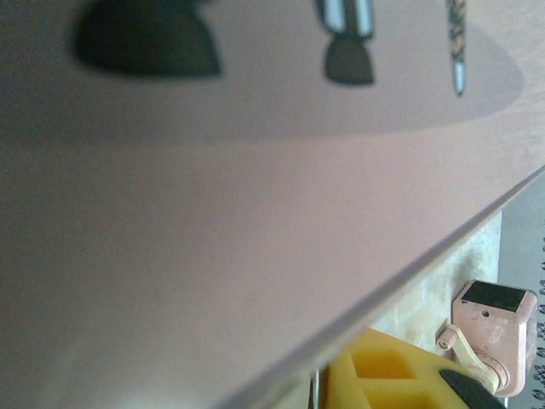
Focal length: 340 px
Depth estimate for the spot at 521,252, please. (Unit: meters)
0.472 m
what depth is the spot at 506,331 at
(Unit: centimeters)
27.4 cm
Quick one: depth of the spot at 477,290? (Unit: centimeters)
31.0 cm
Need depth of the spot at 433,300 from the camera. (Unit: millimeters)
272 mm
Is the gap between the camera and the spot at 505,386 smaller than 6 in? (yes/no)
no
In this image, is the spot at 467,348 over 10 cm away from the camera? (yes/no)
yes
